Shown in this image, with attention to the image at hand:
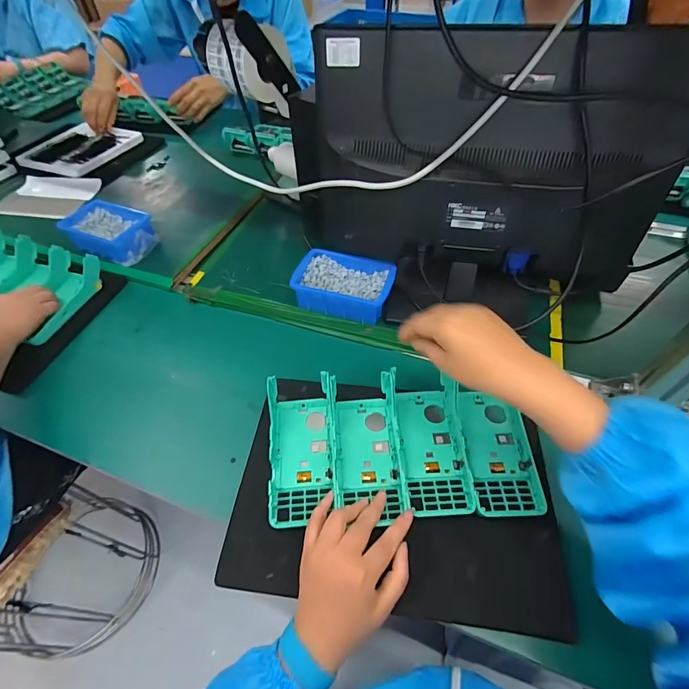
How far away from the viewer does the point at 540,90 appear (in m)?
0.405

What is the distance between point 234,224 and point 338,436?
20.21 inches

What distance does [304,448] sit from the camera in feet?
1.494

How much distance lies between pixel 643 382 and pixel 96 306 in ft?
2.692

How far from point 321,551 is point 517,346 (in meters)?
0.259

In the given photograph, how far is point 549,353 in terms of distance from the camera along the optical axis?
528mm

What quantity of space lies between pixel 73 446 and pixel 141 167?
0.691m

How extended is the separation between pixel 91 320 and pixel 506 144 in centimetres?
67.7

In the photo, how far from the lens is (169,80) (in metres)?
1.223

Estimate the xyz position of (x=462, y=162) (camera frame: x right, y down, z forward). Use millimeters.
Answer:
(145, -223, 457)

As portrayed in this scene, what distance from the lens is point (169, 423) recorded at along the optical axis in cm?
70.4

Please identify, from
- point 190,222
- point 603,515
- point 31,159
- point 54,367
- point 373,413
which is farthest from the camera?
point 31,159

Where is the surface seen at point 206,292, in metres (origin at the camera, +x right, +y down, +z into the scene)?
(-0.232, -0.087, 0.628)

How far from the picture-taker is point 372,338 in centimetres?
57.7

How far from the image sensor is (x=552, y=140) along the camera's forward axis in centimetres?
43.1

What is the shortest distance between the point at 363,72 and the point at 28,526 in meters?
0.822

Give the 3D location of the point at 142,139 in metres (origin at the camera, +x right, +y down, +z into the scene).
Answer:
(-0.537, -0.546, 0.994)

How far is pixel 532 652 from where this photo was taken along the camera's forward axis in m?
0.355

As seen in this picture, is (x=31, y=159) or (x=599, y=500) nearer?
(x=599, y=500)

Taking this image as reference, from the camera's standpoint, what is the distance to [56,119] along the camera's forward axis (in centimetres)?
123.3

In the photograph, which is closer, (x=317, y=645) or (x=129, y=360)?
(x=317, y=645)

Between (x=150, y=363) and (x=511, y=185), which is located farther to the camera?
(x=150, y=363)

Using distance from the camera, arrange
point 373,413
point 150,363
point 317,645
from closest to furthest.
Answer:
point 317,645
point 373,413
point 150,363
